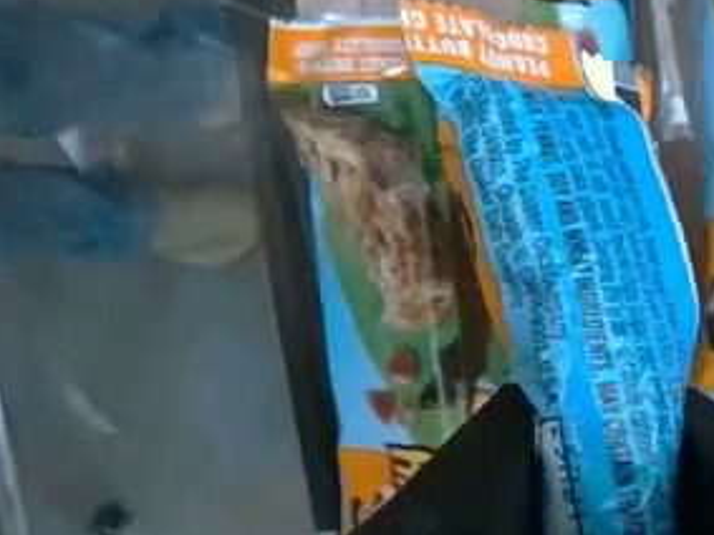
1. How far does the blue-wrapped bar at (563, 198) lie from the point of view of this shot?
0.093 m
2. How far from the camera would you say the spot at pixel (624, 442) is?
0.082 m
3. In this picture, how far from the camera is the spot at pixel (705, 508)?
0.076 m
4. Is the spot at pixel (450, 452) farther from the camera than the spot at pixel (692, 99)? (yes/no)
no
